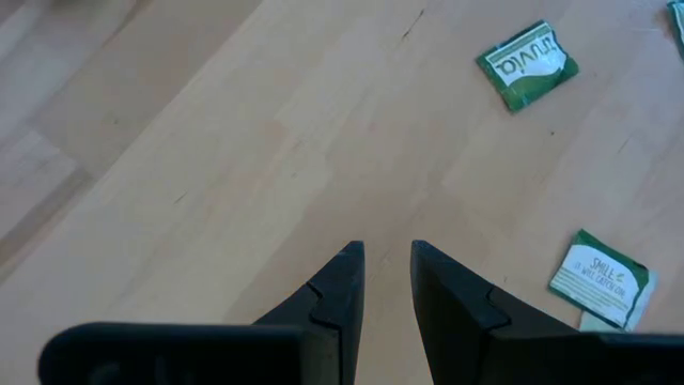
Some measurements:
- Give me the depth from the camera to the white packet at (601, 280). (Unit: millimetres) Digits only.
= 188
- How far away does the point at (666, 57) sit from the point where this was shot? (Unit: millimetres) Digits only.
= 211
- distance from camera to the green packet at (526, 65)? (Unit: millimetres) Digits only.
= 200
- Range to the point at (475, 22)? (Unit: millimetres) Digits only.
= 203
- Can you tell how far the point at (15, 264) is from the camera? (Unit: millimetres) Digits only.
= 166
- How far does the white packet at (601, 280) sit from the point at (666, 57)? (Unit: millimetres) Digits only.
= 145
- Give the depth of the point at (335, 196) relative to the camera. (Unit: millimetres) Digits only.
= 184
